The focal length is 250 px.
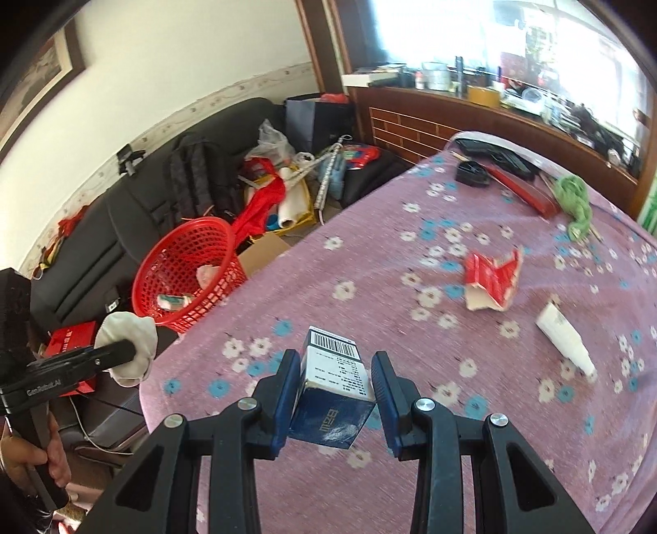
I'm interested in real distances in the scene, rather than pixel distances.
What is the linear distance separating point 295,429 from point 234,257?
0.293 metres

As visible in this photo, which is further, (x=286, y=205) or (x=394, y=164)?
(x=394, y=164)

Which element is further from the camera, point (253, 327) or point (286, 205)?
point (286, 205)

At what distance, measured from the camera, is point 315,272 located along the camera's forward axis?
31.6 cm

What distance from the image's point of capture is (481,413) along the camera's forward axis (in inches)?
7.19

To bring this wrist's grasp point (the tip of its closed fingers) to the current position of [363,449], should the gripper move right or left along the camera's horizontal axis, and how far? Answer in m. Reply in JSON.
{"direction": "right", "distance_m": 0.026}

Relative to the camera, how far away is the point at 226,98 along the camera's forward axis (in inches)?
39.16

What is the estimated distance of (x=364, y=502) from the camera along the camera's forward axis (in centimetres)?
15.8

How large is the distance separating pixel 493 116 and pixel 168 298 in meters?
0.920

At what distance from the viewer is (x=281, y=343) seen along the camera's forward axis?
0.268 m

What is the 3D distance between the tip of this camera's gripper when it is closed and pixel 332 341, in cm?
1.0

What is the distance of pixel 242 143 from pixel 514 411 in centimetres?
129.4

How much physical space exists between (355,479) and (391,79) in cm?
115.4

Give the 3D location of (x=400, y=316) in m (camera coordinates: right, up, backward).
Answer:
(0.072, -0.029, -0.260)

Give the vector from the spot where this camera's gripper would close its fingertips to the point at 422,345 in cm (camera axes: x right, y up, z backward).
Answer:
(8.8, -1.9, -10.8)

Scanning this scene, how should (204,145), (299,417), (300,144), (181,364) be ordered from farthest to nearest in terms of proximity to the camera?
1. (300,144)
2. (204,145)
3. (181,364)
4. (299,417)

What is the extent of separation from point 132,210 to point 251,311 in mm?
1046

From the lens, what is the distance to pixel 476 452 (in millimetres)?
58

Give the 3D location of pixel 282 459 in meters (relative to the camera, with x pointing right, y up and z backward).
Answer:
(-0.046, -0.157, -0.193)

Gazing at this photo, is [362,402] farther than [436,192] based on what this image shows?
No

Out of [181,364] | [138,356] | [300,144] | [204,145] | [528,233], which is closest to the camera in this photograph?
[138,356]

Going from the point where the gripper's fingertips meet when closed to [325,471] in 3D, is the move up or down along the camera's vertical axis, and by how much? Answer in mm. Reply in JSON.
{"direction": "down", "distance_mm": 123}

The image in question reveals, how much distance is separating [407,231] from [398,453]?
314mm

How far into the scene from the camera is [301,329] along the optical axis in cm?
27.4

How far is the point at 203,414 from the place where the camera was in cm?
22.8

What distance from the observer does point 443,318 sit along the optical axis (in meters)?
0.249

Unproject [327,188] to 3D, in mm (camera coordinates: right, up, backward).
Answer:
(-21, 372, -874)
